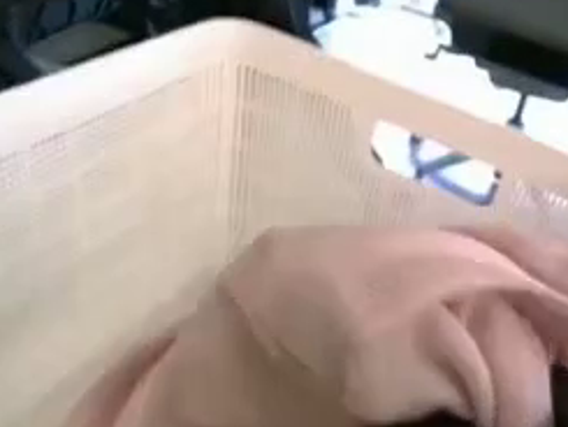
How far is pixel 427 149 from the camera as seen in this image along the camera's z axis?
0.433m

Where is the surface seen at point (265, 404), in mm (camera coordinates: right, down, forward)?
(-2, 28, 112)

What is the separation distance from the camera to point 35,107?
357 millimetres

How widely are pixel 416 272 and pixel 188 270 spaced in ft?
1.346

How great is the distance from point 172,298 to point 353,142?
157 mm

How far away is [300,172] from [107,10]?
333 mm

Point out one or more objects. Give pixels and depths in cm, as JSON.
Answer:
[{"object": "pale pink garment", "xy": [369, 356], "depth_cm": 9.0}]

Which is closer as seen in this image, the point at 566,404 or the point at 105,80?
the point at 566,404

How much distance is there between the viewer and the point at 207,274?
521mm

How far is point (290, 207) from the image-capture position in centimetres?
48.2

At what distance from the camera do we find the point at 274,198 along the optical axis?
1.599 ft

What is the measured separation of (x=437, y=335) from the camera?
0.293ft

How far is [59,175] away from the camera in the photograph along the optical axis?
380 mm

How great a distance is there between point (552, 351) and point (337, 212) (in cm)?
37.2

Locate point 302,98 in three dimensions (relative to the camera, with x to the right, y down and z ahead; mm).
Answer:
(13, -66, 448)

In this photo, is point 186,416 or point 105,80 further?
point 105,80

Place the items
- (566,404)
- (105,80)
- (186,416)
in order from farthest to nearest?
1. (105,80)
2. (186,416)
3. (566,404)

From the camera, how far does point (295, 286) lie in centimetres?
10.8
